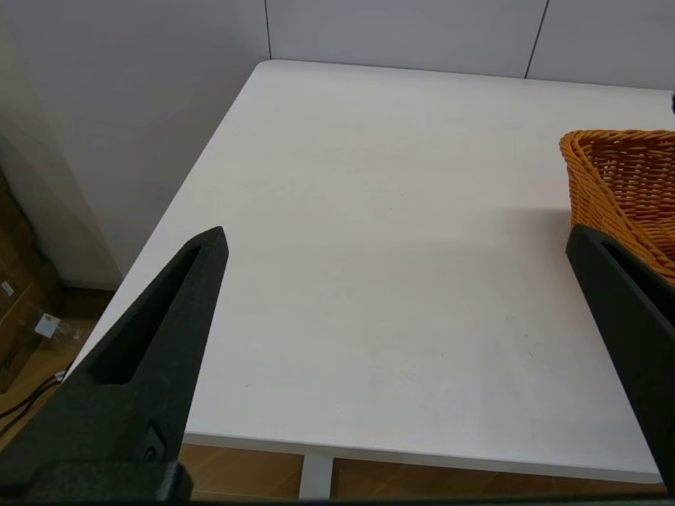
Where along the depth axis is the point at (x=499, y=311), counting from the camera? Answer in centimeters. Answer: about 35.5 centimeters
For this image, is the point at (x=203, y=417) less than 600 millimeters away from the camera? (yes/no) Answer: yes
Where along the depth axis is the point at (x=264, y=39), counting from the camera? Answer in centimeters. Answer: about 69.0 centimeters
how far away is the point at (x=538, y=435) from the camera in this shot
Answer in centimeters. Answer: about 28.3 centimeters
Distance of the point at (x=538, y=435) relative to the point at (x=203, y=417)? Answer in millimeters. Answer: about 216 millimeters
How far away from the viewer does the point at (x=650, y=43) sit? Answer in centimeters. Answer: about 62.4 centimeters
